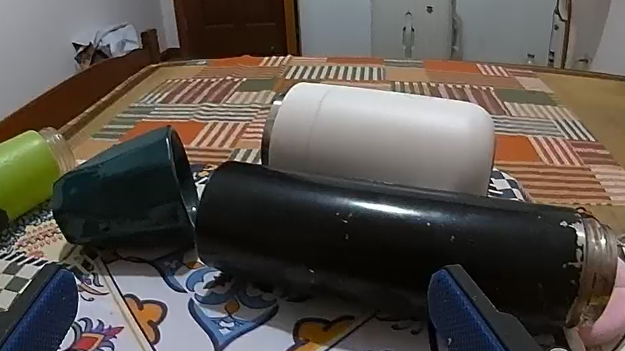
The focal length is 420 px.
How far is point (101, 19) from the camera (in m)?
2.083
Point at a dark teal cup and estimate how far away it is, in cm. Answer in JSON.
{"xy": [130, 196], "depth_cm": 22.9}
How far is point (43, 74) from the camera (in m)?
1.658
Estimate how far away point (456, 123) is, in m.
0.203
